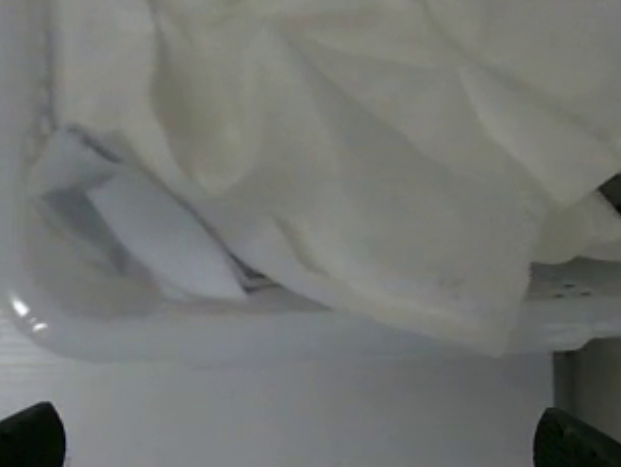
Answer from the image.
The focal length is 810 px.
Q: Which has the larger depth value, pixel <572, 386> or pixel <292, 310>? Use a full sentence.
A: Comparing pixel <292, 310> and pixel <572, 386>, the more distant object is pixel <572, 386>.
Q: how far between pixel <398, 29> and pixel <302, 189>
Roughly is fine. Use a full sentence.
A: The estimated distance from pixel <302, 189> to pixel <398, 29> is 0.06 meters.
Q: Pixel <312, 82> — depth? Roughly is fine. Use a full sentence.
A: From where the picture was taken, pixel <312, 82> is about 0.25 meters away.
